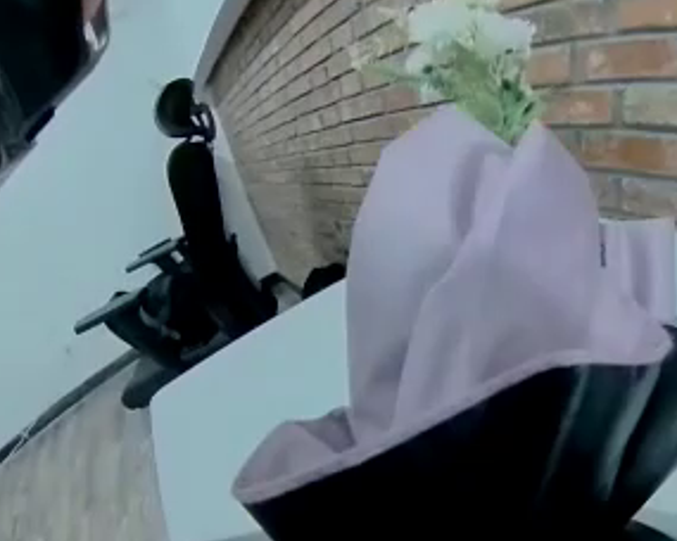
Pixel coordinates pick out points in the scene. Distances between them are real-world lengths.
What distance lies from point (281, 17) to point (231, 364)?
3.742 ft

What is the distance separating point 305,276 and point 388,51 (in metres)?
1.56

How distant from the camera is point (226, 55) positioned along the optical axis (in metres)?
1.79

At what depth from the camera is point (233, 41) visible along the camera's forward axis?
63.71 inches

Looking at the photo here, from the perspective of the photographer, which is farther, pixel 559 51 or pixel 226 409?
pixel 559 51

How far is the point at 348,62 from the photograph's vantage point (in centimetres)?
88.6

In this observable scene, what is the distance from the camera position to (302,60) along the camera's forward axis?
1102mm

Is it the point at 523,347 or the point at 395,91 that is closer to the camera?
the point at 523,347

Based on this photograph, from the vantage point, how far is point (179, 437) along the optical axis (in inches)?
13.70

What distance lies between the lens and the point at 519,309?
0.07 meters

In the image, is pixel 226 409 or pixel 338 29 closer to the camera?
pixel 226 409

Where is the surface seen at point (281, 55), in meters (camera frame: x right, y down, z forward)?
(-0.234, -0.719, 1.232)

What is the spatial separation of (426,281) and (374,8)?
84.5 cm

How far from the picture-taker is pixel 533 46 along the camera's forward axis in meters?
0.43

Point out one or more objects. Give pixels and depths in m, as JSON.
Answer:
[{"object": "lilac folded umbrella", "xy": [473, 285], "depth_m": 0.072}]

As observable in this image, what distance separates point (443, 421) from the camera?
56 mm

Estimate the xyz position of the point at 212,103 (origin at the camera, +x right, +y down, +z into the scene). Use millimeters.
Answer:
(-884, -1093, 2493)

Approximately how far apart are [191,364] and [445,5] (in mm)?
1231
